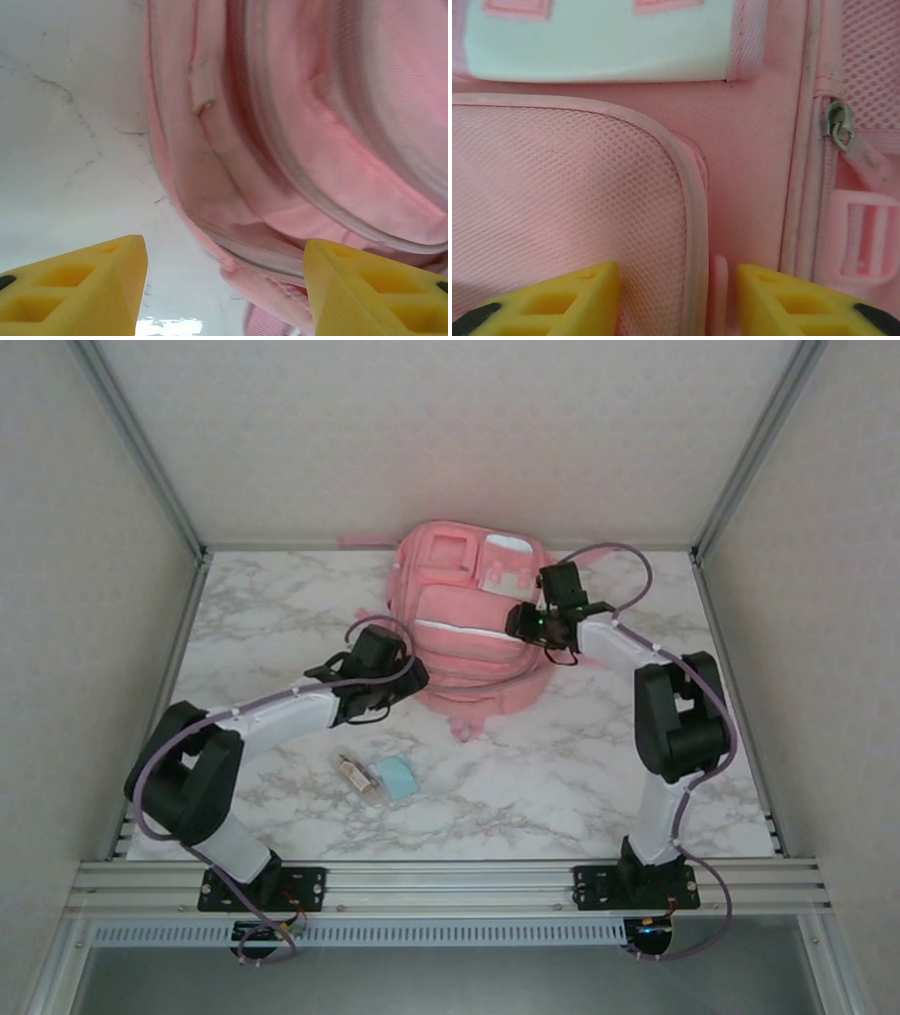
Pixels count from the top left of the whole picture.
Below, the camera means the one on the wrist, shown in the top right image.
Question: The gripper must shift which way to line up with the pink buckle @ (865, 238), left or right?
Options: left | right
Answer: right

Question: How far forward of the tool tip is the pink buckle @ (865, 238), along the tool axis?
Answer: 6 mm.

